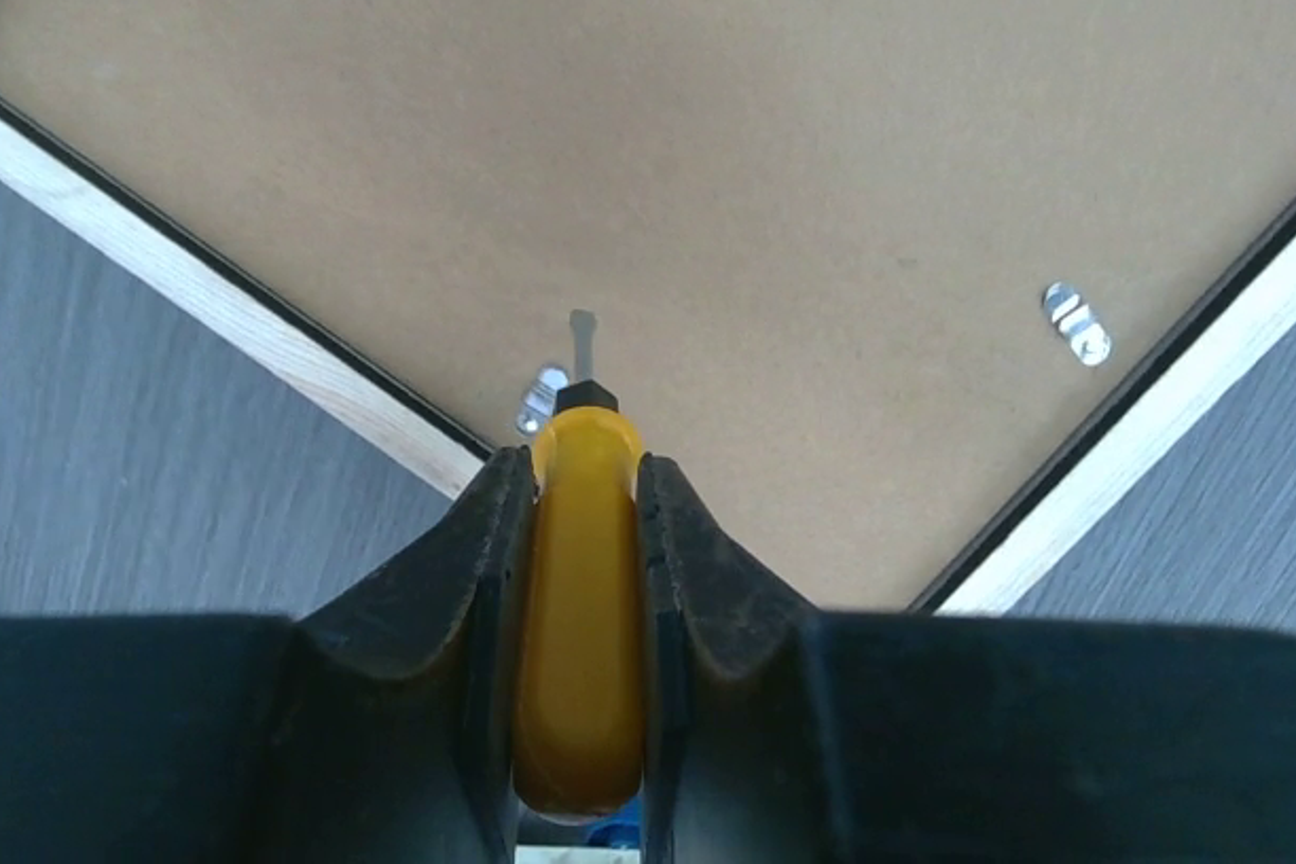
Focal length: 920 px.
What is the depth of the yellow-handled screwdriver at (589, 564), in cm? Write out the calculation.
Real size ≈ 1.1 cm
Endpoints: (530, 564), (638, 564)
Size in the image = 638 - 530 = 108 px
Depth = focal length * real size / size in the image = 920 * 1.1 / 108 = 9.4 cm
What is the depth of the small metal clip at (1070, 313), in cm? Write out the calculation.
Real size ≈ 2.5 cm
Endpoints: (1050, 286), (1105, 361)
Size in the image = sqrt((1105 - 1050)^2 + (361 - 286)^2) = 93 px
Depth = focal length * real size / size in the image = 920 * 2.5 / 93 = 24.7 cm
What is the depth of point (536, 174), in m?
0.241
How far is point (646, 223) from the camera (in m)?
0.240
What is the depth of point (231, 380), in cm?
27.9
